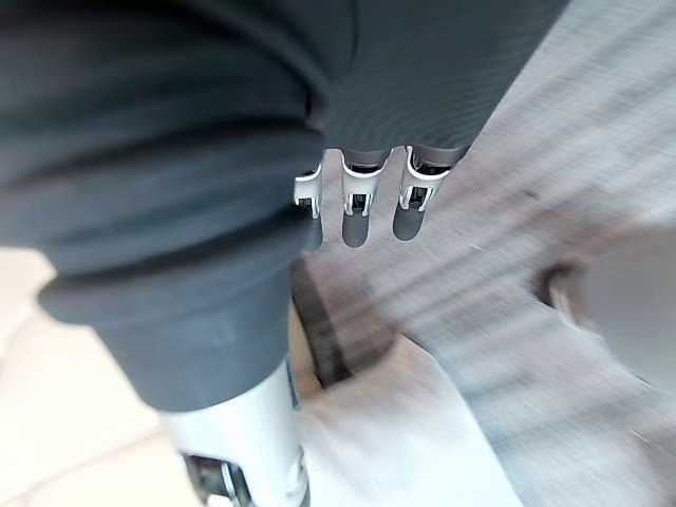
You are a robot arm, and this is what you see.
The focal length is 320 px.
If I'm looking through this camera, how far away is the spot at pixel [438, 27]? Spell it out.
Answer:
six centimetres
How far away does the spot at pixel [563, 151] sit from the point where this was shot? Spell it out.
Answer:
forty-four centimetres
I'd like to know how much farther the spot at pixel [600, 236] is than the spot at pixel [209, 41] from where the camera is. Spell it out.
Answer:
thirty-eight centimetres
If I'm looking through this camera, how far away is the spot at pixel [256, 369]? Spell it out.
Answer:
seven centimetres
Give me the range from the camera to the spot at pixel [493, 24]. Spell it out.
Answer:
six centimetres
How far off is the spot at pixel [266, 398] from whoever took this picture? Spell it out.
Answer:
seven centimetres
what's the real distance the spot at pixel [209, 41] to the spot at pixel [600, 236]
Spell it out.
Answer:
fifty-three centimetres
